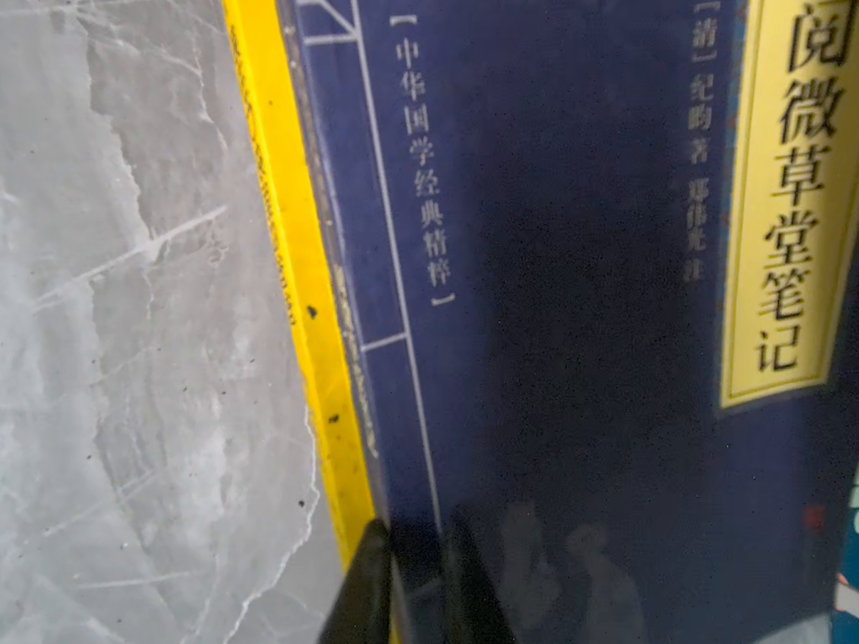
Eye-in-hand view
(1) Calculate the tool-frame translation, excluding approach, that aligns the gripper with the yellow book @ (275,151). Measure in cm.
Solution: left by 2.5 cm, up by 6.6 cm
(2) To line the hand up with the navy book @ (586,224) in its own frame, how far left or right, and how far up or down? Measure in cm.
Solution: right by 3.5 cm, up by 5.3 cm
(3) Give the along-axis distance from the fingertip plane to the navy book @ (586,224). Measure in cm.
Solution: 2.6 cm
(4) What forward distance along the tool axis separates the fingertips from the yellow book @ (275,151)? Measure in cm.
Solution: 2.9 cm
